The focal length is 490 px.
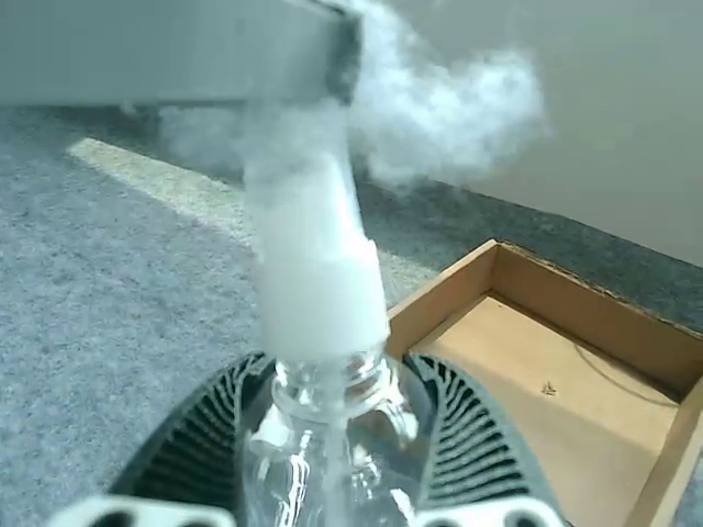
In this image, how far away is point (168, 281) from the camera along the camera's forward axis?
345mm

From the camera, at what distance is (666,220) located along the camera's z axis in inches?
16.45

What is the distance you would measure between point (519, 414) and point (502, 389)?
1.8 centimetres

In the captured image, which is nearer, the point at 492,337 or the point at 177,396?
the point at 177,396

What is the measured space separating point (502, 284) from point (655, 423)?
0.126 m

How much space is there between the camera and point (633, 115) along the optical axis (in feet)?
1.292

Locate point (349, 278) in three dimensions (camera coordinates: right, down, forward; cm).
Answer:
(-0.3, 0.3, 9.1)

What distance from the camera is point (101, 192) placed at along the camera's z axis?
430 mm

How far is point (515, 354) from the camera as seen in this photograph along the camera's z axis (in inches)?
12.42

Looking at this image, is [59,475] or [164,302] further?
[164,302]

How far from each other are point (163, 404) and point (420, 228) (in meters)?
0.251

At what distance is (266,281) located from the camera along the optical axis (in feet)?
0.300

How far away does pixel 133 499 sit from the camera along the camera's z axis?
0.073 metres

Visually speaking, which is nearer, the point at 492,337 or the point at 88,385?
the point at 88,385

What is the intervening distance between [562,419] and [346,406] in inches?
8.87

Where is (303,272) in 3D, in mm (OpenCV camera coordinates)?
(-11, 2, 89)

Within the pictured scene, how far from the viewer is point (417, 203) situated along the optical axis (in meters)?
0.465

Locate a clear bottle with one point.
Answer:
(322, 473)
